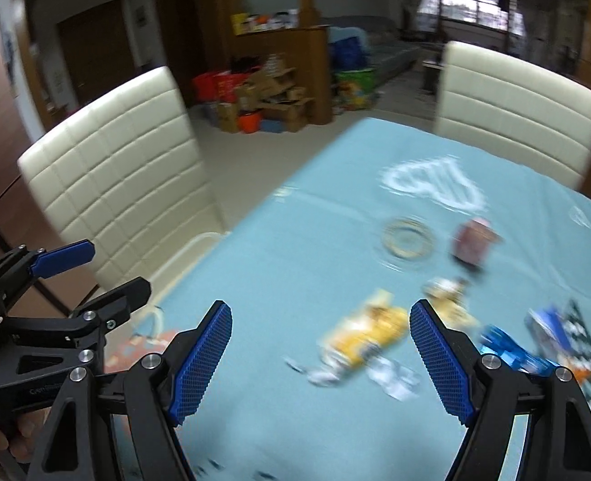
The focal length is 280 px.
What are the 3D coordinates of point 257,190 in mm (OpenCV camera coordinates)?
(-238, -314, 1732)

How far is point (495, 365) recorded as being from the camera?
63 millimetres

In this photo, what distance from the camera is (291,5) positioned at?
1.999 meters

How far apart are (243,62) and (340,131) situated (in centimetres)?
104.2

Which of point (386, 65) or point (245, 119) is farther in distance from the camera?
point (386, 65)

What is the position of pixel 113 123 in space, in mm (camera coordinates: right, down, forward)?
(-386, -238, 455)

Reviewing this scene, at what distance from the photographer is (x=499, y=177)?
383mm

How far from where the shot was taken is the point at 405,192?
38.2 cm

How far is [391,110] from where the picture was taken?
237.1 centimetres

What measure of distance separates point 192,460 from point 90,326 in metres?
0.175

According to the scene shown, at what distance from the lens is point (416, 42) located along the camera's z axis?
3780 mm

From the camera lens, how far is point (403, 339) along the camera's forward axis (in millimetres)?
241

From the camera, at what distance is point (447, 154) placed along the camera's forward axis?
44.2cm

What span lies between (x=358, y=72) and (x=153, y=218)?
230.0 cm

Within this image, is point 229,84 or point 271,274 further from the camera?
point 229,84

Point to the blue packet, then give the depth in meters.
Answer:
[511,353], 0.180 meters

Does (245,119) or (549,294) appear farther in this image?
(245,119)

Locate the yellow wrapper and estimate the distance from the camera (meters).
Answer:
(366,339), 0.225 meters

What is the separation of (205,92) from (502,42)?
5.278 metres
